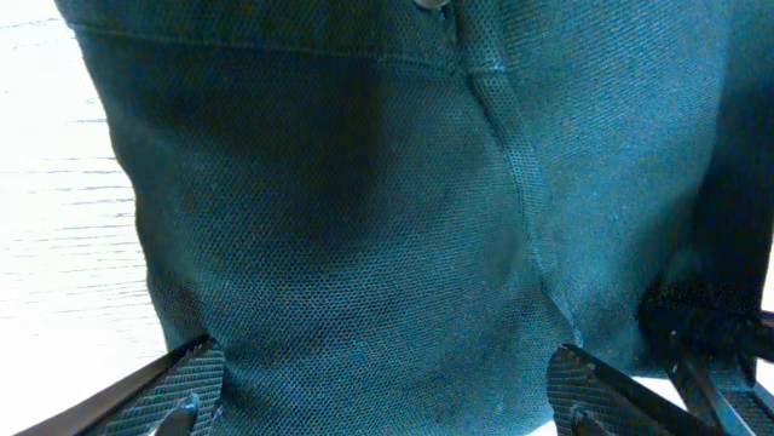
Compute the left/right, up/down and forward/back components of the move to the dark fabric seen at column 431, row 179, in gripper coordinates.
Right: 1.2 cm, up: 3.5 cm, forward: 2.8 cm
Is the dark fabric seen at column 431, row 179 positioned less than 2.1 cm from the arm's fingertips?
No
